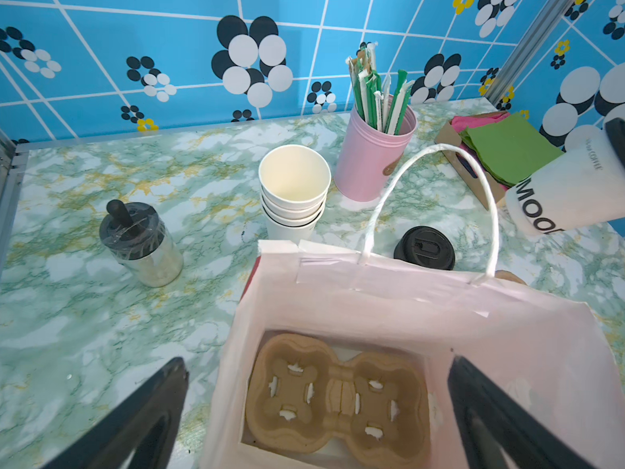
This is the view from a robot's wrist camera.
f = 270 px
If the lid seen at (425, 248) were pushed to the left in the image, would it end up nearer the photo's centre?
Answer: Yes.
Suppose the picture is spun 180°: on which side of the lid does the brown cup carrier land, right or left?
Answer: Right.
